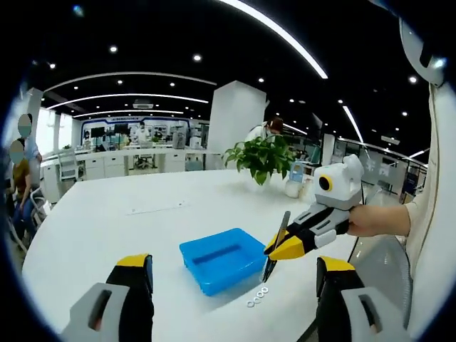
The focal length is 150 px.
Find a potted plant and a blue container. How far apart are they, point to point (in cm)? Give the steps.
Potted plant: pixel (268, 156), depth ≈ 74.0 cm
Blue container: pixel (221, 259), depth ≈ 32.2 cm
Gap in the image plane ≈ 37.5 cm
Depth gap = 74.0 - 32.2 = 41.8 cm
Distance = sqrt(gap in the image plane^2 + depth gap^2) = sqrt(37.5^2 + 41.8^2) = 56.2 cm
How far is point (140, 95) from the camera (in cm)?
375.2
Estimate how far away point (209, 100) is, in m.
4.755
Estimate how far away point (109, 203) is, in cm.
46.7
